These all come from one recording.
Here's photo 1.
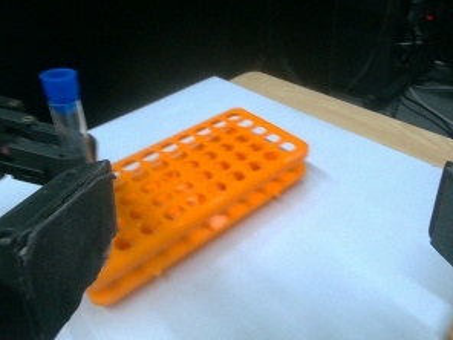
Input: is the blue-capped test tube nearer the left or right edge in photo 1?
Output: left
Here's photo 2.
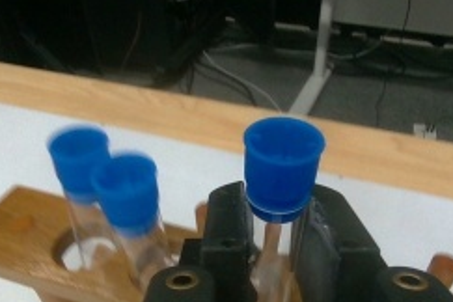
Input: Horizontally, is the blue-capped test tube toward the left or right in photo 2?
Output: left
